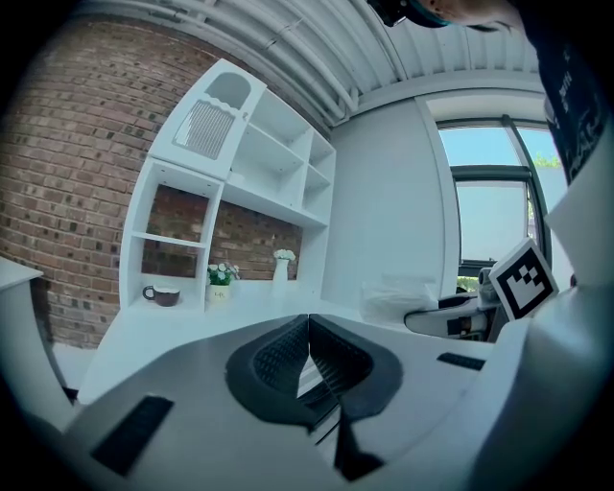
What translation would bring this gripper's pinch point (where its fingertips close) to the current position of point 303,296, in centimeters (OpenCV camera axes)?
(-3.2, 28.9, 82.5)

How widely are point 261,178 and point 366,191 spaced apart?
0.843m

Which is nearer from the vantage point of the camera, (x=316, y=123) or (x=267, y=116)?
(x=267, y=116)

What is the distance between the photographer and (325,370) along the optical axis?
8.2 centimetres

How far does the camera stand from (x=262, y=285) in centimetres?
88.0

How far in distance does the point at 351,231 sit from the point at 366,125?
1181 mm

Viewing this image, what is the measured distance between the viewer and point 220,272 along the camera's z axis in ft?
1.907

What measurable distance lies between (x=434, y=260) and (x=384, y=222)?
44.0cm

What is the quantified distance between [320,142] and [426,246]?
40.99 inches

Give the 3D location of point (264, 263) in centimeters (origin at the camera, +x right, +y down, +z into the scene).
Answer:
(-29.8, 12.3, 98.0)

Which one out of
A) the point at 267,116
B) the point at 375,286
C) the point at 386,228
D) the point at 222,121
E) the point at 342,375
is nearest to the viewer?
the point at 342,375

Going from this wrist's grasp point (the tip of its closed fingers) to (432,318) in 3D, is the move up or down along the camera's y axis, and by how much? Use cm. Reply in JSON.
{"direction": "down", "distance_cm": 3.4}

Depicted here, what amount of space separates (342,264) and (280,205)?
74.9 cm

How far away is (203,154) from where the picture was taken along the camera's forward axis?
0.409 m

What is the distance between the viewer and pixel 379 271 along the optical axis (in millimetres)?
991

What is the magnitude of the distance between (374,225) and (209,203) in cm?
108.2

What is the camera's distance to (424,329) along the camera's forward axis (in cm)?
13.6

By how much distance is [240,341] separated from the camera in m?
0.065

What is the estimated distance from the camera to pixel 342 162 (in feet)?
4.406

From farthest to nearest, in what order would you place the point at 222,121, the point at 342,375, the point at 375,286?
the point at 222,121 > the point at 375,286 > the point at 342,375

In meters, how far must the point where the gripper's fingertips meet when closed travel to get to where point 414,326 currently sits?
0.145

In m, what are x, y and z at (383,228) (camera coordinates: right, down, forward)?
(0.572, -0.128, 1.014)

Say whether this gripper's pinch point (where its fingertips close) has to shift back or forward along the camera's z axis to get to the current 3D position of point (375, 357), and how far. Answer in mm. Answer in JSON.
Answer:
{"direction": "back", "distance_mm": 58}

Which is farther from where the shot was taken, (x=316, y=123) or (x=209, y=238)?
(x=316, y=123)

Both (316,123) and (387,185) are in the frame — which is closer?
(387,185)

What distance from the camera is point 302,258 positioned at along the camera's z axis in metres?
1.097

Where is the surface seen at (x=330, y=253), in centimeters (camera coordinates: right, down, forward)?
(21.0, 7.3, 129.5)
